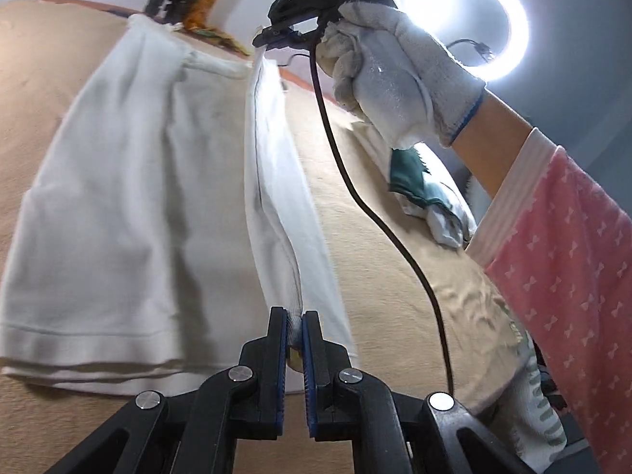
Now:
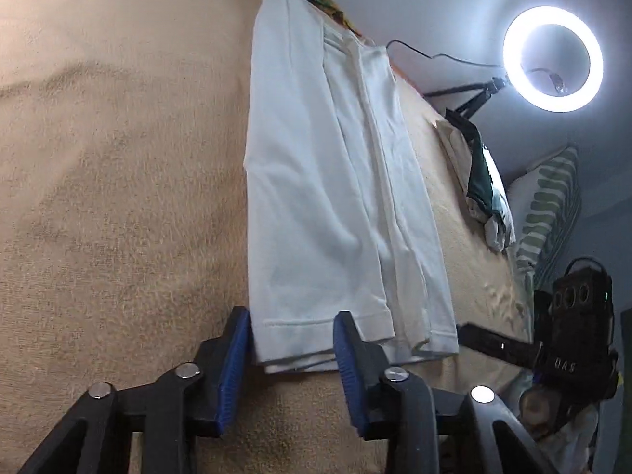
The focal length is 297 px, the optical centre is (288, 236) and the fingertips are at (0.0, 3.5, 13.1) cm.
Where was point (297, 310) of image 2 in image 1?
[39, 318]
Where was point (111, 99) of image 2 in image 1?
out of view
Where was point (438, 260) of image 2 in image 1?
[319, 262]
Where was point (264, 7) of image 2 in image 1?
[115, 49]
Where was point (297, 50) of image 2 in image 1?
[131, 78]
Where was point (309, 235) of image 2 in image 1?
[85, 246]
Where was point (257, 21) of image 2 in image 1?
[102, 63]
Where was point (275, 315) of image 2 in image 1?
[4, 317]
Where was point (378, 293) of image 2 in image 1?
[163, 305]
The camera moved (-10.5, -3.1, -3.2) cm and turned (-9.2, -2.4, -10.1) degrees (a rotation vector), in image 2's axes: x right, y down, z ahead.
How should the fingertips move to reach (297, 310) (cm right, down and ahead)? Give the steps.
In image 1: (39, 318)
Lens distortion: too large to triangulate
Depth by eye ≈ 13.0 cm
Right of the camera = (x − centre x) × depth / focal length = (297 − 288) × 13.0 / 297 = 0.4 cm
Down from the camera = (y − centre y) × depth / focal length = (310 − 236) × 13.0 / 297 = 3.2 cm
Offset = (right, down, depth) − fingertips = (0.4, 3.2, 13.0) − (0.0, 3.5, 13.1) = (0.4, -0.3, -0.1) cm
Is that point where the fingertips would close? yes
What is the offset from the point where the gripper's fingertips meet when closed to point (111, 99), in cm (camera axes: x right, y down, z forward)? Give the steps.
In image 1: out of view, so can't triangulate
Depth by eye ≈ 11.1 cm
Right of the camera ≈ -8.4 cm
Down from the camera ≈ -6.5 cm
Offset = (right, down, depth) − fingertips = (-8.4, -6.5, 11.1) − (0.0, 3.5, 13.1) = (-8.4, -10.0, -2.0) cm
Is that point where the fingertips would close? no
